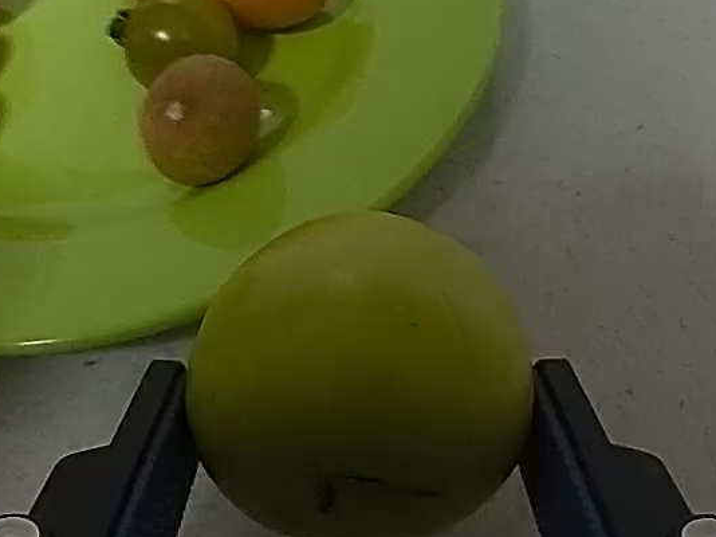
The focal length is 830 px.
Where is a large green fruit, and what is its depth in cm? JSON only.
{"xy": [357, 368], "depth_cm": 9.7}
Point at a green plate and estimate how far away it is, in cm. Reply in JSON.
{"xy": [51, 240], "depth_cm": 17.5}
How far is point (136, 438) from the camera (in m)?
0.097
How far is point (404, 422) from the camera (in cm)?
9.6
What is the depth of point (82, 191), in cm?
18.9
